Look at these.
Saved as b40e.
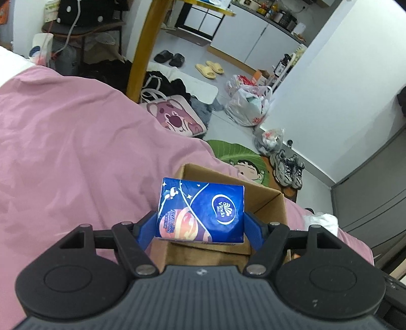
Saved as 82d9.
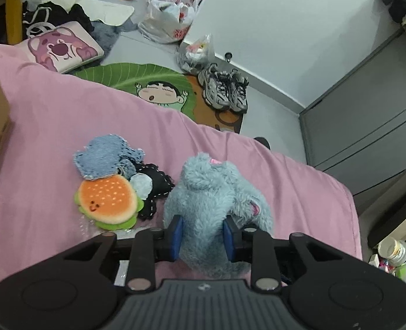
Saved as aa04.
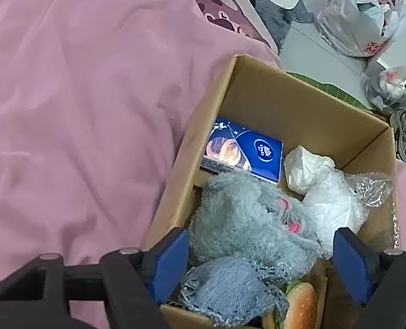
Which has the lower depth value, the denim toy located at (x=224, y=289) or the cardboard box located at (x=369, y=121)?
the denim toy
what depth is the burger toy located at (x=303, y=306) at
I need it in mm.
227 millimetres
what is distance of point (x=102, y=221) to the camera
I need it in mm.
266 millimetres
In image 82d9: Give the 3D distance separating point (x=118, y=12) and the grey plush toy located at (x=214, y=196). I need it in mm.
1399 millimetres
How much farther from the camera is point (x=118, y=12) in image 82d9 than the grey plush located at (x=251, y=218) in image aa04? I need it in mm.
793 millimetres
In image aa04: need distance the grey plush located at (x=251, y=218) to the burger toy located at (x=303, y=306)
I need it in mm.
72 millimetres
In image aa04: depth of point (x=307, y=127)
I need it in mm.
310 millimetres
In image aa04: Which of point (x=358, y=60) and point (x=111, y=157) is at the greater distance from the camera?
point (x=358, y=60)
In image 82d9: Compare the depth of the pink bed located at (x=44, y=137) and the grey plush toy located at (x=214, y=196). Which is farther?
the pink bed
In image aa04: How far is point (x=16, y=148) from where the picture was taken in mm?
268 millimetres
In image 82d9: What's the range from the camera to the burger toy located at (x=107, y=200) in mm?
170 millimetres
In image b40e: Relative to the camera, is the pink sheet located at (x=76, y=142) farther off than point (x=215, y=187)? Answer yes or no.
yes
